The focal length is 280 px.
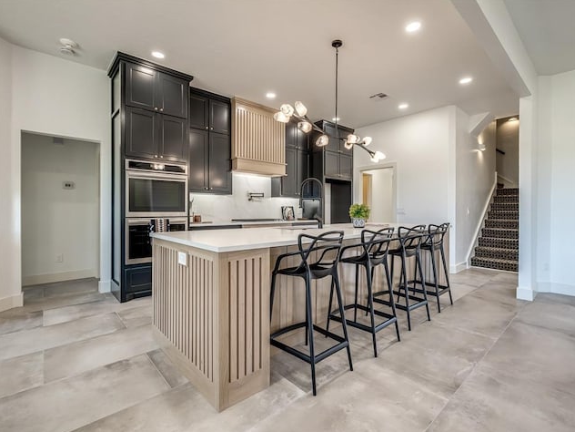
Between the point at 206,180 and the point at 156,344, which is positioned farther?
the point at 206,180

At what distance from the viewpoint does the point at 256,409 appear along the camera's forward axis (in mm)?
1621

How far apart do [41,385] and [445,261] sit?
420 centimetres

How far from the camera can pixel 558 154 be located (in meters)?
4.06

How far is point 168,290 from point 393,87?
4.28 metres

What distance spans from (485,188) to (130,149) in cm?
755

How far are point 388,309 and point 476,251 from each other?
405cm

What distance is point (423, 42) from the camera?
3222mm

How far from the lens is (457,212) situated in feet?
17.2

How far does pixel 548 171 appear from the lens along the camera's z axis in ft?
13.5

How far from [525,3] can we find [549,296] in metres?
3.59

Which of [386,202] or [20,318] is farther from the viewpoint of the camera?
[386,202]

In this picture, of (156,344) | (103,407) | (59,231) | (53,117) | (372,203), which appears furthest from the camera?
(372,203)

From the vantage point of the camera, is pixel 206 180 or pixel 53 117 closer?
pixel 53 117

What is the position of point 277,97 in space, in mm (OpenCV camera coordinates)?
(-165, -2033, 4847)

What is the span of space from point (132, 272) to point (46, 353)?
4.48ft

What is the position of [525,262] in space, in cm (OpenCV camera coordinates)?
(317, 61, 377)

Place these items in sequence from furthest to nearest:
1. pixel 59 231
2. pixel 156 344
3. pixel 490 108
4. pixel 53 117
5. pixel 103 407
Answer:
pixel 490 108 → pixel 59 231 → pixel 53 117 → pixel 156 344 → pixel 103 407

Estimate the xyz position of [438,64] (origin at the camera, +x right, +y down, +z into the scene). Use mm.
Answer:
(1990, -1990, 3720)

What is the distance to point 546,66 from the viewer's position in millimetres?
3830

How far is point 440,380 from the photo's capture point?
75.0 inches

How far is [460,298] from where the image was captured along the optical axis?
371cm

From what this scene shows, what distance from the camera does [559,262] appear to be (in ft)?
13.3
